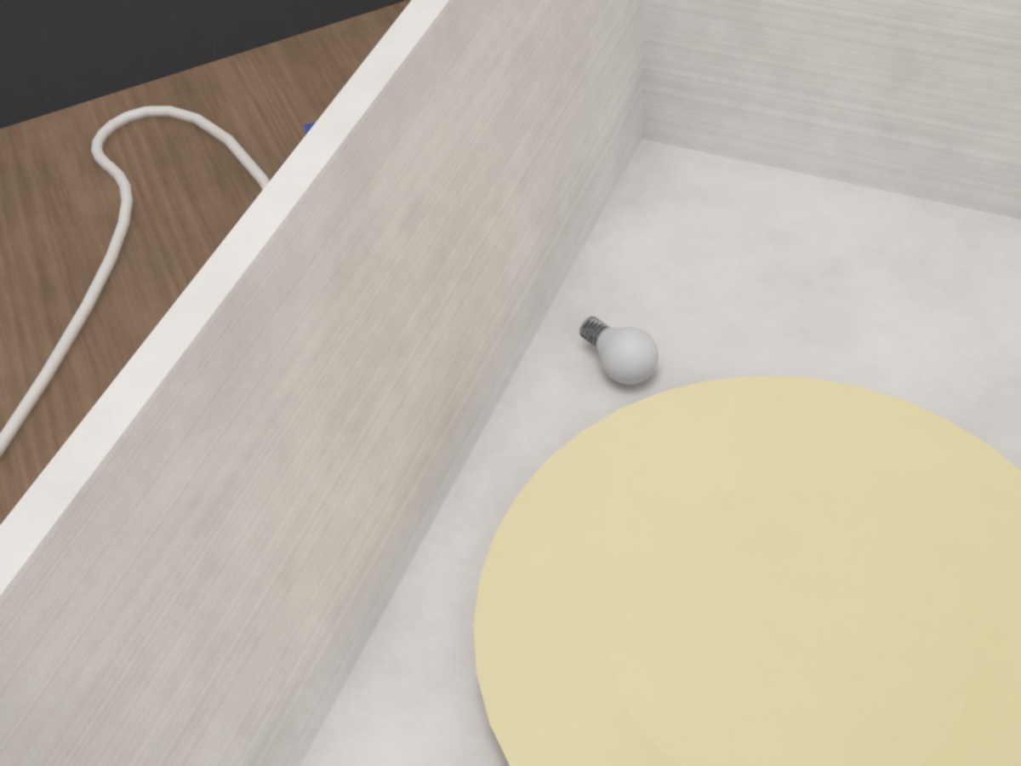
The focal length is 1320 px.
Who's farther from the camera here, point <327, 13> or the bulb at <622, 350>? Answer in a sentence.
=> Point <327, 13> is the farther one.
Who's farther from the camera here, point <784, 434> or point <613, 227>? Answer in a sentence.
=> Point <613, 227> is the farther one.
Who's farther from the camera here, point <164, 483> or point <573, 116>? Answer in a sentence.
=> Point <573, 116> is the farther one.
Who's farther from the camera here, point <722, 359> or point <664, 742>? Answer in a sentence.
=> Point <722, 359> is the farther one.
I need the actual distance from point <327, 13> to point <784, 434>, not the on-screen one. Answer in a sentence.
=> That's roughly 20.8 in.
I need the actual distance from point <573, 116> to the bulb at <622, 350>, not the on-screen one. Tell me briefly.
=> roughly 4.4 in
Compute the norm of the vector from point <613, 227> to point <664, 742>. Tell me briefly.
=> Estimated: 11.3 in.
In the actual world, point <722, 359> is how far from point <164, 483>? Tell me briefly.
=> 12.9 in or so.
